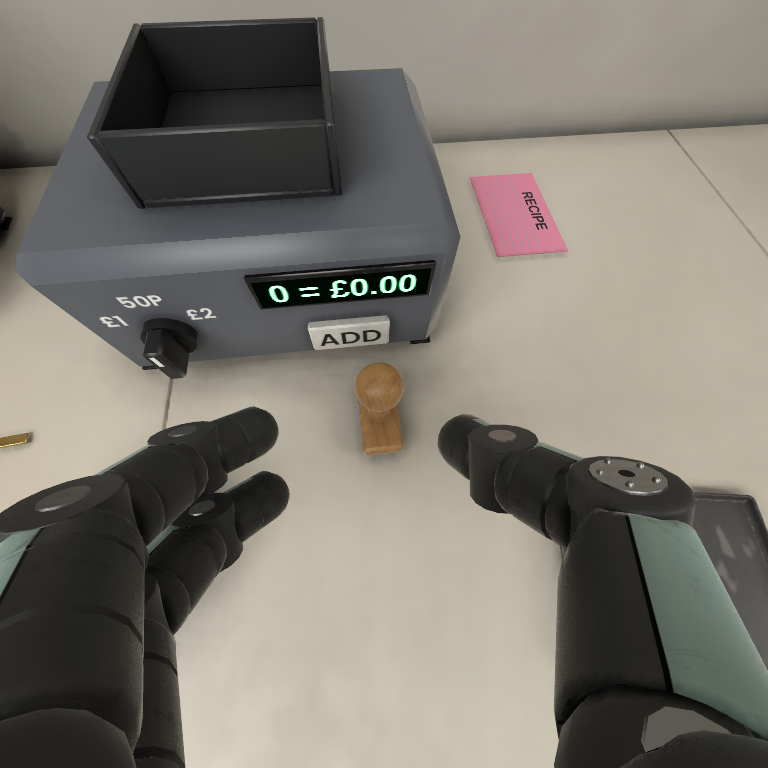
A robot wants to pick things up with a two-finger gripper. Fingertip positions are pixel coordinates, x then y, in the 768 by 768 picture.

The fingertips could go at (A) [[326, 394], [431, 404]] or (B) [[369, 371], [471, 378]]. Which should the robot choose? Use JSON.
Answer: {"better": "A", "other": "slips"}

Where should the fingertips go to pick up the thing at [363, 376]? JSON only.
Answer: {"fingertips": [[341, 398], [416, 398]]}

